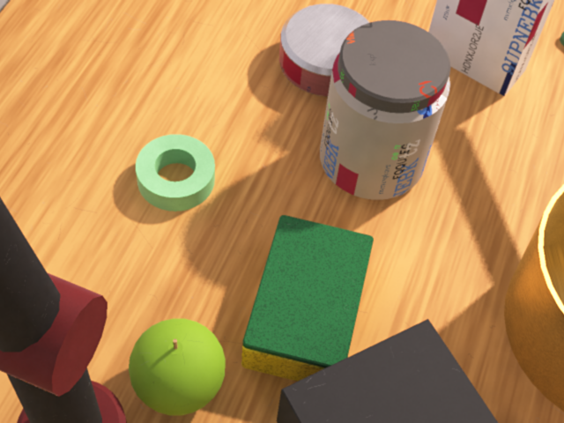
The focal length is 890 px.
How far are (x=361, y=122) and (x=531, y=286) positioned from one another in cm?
16.4

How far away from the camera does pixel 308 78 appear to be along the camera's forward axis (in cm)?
75.5

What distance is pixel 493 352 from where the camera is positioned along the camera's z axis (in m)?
0.648

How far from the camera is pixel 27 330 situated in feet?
1.311

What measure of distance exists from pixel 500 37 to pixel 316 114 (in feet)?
0.543

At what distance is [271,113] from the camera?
2.492 ft

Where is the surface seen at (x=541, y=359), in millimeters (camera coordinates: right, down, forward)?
(178, 101, 610)

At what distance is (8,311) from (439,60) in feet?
1.240

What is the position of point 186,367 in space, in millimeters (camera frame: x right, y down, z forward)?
(-60, 99, 567)

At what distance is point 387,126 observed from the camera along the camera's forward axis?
0.633 m

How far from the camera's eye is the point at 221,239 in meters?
0.687

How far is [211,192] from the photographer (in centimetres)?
71.0

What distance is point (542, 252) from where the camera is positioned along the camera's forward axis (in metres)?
0.585

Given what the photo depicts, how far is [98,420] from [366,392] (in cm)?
16.6

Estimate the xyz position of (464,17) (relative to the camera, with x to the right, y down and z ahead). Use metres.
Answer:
(0.154, -0.164, 0.752)

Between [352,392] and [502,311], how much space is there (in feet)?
0.537

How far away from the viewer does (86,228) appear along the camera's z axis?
685 millimetres

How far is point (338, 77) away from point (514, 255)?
0.651 feet
